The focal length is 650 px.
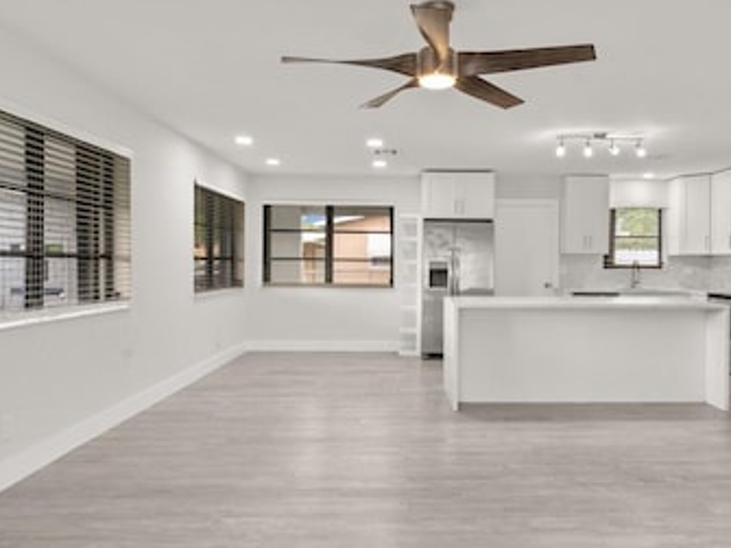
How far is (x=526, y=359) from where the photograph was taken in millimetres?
5507

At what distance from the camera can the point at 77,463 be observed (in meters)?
3.91

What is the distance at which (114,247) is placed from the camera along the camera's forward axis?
192 inches

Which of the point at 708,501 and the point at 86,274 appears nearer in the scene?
the point at 708,501

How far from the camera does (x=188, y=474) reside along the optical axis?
3.70 metres

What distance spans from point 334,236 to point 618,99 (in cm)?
515

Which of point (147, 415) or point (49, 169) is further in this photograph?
point (147, 415)

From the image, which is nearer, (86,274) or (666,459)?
(666,459)

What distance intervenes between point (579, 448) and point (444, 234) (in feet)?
14.4

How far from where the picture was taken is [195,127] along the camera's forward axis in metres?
5.80

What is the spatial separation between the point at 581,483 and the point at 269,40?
9.52ft

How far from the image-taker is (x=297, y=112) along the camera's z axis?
513cm

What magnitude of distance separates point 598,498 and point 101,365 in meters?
3.35

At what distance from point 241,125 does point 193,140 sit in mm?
968

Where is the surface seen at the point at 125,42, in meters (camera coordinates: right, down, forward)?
(-1.28, -1.25, 3.62)

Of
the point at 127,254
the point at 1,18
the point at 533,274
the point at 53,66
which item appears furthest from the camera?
the point at 533,274

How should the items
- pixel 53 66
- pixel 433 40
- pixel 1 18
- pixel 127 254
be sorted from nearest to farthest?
pixel 433 40, pixel 1 18, pixel 53 66, pixel 127 254

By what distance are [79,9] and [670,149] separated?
17.8 ft

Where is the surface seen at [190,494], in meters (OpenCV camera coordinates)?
(-0.88, 1.13, 3.38)

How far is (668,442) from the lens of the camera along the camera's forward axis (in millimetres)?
4172

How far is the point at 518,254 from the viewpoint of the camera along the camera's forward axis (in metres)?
8.24

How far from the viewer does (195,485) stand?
351cm

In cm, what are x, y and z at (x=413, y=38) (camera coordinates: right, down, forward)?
(26, -123, 337)
